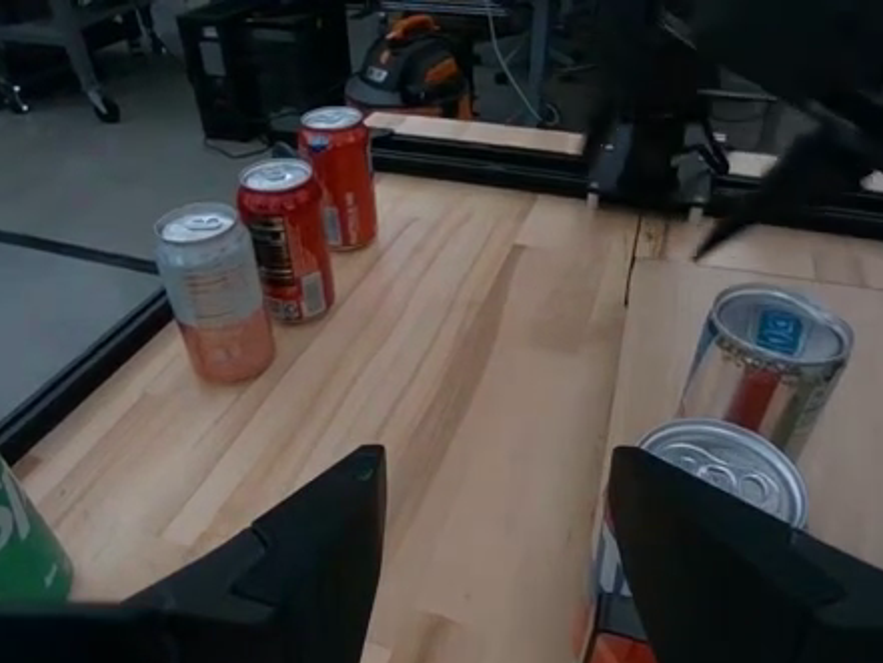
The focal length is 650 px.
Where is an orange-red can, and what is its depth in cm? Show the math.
Location: (335, 133)
Edges: (331, 106), (343, 248)
Size in the image = √((343 - 331)² + (248 - 106)²) = 143 px
Actual size ≈ 12.8 cm
Depth = focal length × actual size / size in the image = 650 × 12.8 / 143 = 58.2 cm
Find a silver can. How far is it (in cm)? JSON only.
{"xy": [775, 343], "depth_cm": 24.5}
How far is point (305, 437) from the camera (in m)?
0.452
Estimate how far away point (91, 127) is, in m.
3.129
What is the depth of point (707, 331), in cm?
25.7
